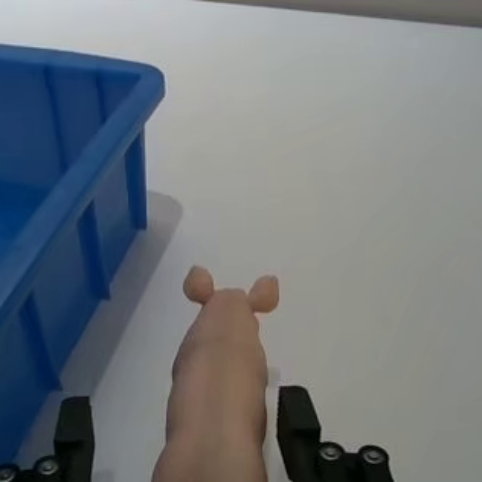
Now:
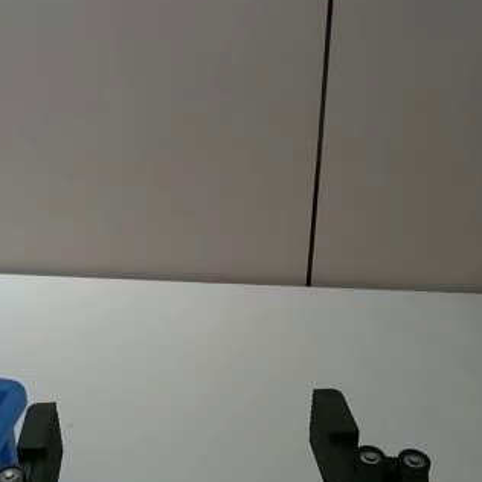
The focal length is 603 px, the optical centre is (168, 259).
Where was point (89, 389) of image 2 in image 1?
[216, 114]
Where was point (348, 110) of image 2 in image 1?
out of view
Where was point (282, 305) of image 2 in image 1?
[454, 45]
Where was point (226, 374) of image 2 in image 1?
[384, 112]
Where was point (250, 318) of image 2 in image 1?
[413, 55]
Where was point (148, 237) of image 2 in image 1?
out of view
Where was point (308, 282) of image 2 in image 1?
out of view
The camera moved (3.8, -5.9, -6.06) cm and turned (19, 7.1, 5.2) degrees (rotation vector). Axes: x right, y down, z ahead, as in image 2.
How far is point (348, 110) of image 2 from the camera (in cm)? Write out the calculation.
Match in image 1: out of view, so can't triangulate
Depth by eye ≈ 50.6 cm
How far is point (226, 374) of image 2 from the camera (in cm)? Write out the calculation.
Match in image 1: (384, 112)
Lens distortion: small
Corrected for the turn = (384, 112) rotated by (-19, -7.1, -5.2) degrees = (293, 302)
Shift in y = 302 - 374 = -72 px
Pixels from centre = 302 - 259 = 43 px
Depth = (focal length * move down - pixels from centre * move ahead) / shift = (603 * (-5.9) - 43 * (-6.06)) / (-72) = (-3557.7 - (-260.58)) / (-72) = -3297.12 / (-72) = 45.8 cm
